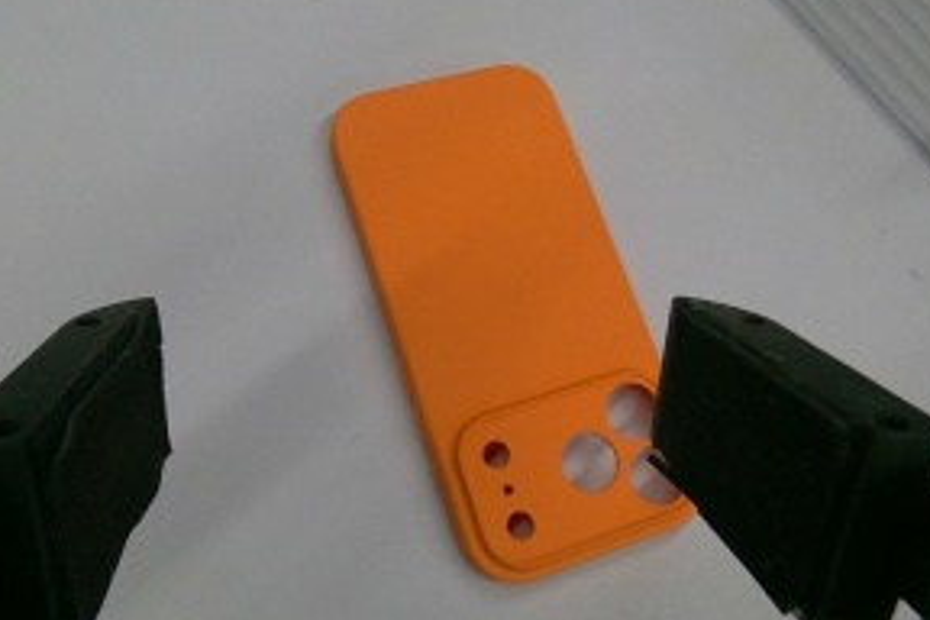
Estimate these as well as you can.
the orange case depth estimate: 21.0 cm
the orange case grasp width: 7.4 cm
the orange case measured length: 15.0 cm
